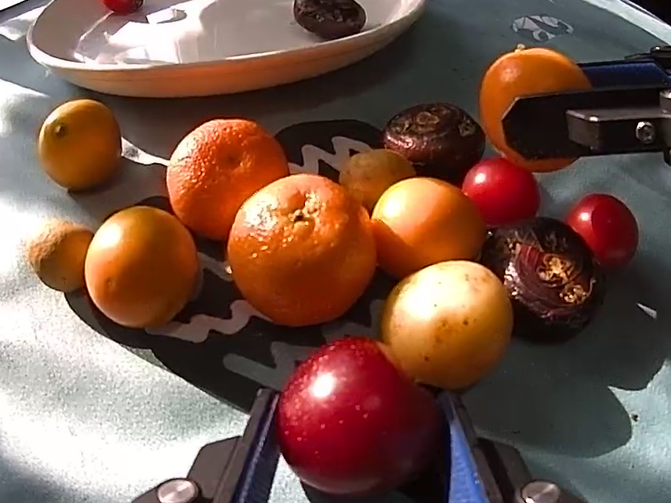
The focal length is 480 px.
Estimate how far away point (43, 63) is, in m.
0.19
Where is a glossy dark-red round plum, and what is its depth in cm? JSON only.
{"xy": [357, 425], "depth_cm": 10.0}
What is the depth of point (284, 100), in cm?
22.7
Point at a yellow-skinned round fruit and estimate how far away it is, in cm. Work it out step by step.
Location: (446, 322)
Edge pixels: (404, 278), (493, 367)
Span in pixels = √((493 − 404)² + (367 − 278)²) = 126 px
Real span ≈ 3.6 cm
Depth = focal length × real span ÷ span in pixels = 480 × 3.6 ÷ 126 = 13.7 cm
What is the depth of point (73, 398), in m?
0.13
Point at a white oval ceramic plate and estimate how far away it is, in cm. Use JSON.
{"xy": [404, 18], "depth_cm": 21.9}
